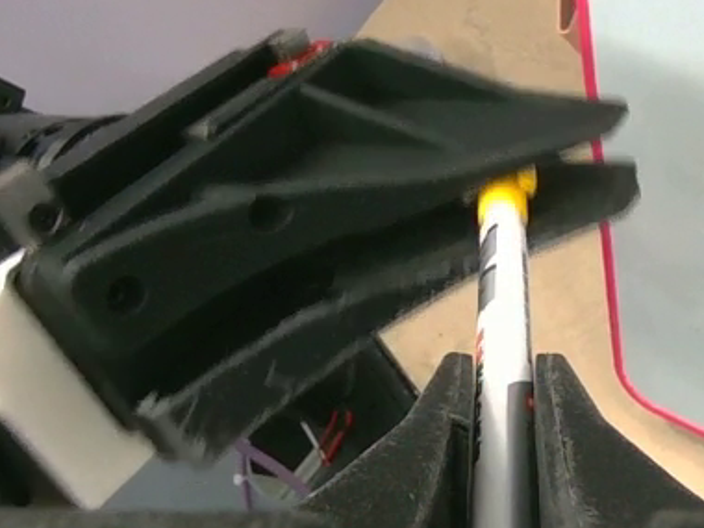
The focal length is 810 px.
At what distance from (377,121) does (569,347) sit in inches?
13.95

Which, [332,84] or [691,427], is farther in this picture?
[691,427]

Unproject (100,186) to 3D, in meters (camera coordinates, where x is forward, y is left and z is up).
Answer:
(0.190, 0.053, 0.017)

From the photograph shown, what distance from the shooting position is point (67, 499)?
195mm

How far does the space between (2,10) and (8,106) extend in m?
0.420

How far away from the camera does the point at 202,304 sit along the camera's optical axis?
18.0 centimetres

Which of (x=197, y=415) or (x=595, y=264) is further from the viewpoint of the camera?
(x=595, y=264)

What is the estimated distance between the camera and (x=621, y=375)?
0.430 m

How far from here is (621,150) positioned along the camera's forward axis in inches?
13.39

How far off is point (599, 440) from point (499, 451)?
0.073 ft

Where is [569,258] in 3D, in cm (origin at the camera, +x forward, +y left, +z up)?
(52.9, -14.7, 0.4)

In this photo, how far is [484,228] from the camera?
169mm

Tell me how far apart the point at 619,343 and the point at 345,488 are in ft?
1.188

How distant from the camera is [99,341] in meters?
0.174

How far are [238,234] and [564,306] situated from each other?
0.383 m

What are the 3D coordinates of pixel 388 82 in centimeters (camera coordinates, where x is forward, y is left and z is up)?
(21.2, -1.0, 4.7)

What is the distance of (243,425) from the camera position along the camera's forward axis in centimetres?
19.4

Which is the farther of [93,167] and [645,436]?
[645,436]

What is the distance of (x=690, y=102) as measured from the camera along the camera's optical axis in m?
0.296

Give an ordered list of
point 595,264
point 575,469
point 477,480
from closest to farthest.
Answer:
point 575,469 → point 477,480 → point 595,264

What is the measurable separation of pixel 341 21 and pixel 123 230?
0.641 meters

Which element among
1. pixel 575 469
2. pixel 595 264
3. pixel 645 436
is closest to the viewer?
pixel 575 469

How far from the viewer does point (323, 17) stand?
0.767 meters
